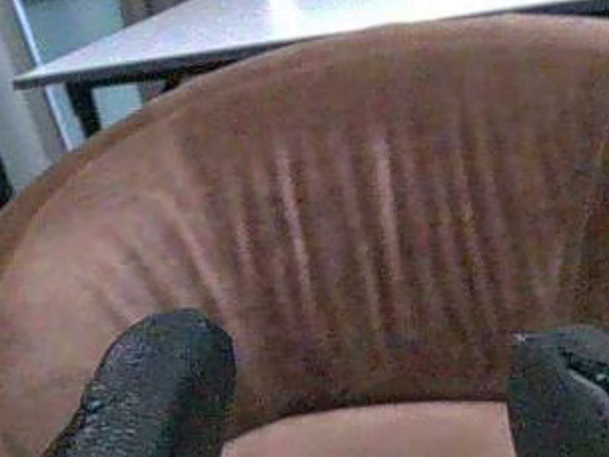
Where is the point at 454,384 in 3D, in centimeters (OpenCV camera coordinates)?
(15.6, 16.3, 83.5)

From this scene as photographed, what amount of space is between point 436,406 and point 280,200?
27.2cm

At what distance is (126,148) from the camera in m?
0.86

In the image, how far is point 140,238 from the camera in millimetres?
827

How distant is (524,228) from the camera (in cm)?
77.2

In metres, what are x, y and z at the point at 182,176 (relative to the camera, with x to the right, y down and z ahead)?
(-0.127, -0.053, 0.856)

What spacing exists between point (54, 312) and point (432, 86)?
16.94 inches

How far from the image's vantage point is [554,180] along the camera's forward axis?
0.76m

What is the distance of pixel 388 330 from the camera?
2.737 feet

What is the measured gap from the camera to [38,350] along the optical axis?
0.75 meters

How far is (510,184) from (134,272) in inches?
14.91

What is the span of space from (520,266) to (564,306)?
56mm

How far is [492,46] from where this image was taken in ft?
2.68

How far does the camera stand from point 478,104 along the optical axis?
80.2cm

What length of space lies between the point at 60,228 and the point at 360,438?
0.37m

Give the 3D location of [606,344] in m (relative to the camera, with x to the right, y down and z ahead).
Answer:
(0.033, 0.013, 0.087)

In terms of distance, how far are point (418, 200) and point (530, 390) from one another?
72.7cm

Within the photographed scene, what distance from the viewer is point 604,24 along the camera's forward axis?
797 millimetres
